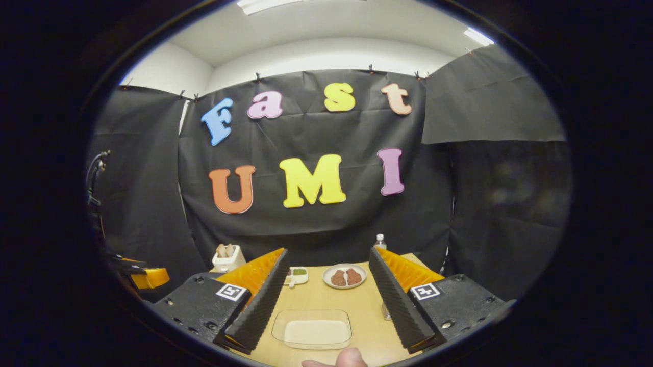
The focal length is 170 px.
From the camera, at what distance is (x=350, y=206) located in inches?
36.91

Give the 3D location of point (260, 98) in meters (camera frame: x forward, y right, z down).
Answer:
(0.878, -0.438, -0.671)

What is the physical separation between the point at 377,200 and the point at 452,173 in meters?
0.624

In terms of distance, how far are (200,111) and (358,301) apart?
146.8 centimetres

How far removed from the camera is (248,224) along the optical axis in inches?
34.37

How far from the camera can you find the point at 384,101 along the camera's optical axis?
0.970 metres

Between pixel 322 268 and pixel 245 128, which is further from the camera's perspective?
pixel 245 128

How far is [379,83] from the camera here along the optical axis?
98.1 cm

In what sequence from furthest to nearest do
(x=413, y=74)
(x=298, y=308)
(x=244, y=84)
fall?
(x=413, y=74)
(x=244, y=84)
(x=298, y=308)

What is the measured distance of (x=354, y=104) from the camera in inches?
37.61

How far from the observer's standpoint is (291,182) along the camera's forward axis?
92.4 centimetres

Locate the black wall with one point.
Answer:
[500, 204]

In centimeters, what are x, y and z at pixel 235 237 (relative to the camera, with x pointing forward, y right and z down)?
(85.5, -56.2, 35.0)

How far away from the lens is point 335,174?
3.115ft

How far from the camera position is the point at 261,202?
2.937 feet

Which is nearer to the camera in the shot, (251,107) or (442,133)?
(442,133)

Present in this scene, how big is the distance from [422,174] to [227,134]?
4.234ft

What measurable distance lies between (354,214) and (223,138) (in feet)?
3.170
